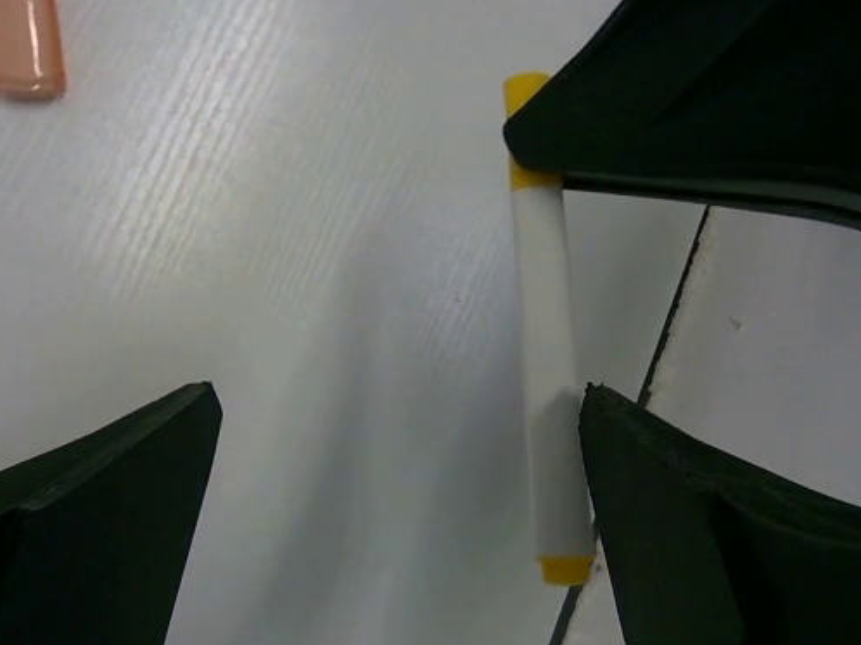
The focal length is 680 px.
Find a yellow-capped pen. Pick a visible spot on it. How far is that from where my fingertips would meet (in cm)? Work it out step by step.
Where the fingertips would meet: pixel (392, 401), depth ≈ 14.9 cm
Yellow-capped pen: pixel (552, 386), depth ≈ 15.8 cm
Ahead = object depth - fingertip depth = 15.8 - 14.9 = 0.9 cm
Right of the fingertips ≈ 3.7 cm
Down from the fingertips ≈ -0.2 cm
Total distance = √(ahead² + right² + down²) = √(0.9² + 3.7² + (-0.2)²) = 3.8 cm
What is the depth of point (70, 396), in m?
0.273
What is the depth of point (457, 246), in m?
0.339
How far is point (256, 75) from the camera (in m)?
0.301
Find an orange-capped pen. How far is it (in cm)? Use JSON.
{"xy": [23, 44], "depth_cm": 25.7}
